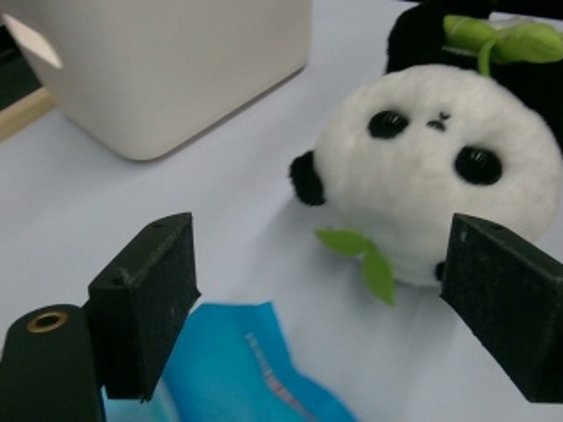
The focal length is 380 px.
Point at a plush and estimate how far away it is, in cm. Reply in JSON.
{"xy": [451, 139], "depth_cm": 17.9}
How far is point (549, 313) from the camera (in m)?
0.070
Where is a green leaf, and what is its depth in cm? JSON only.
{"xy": [379, 276], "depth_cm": 21.8}
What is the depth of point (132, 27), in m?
0.254
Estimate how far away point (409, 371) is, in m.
0.212
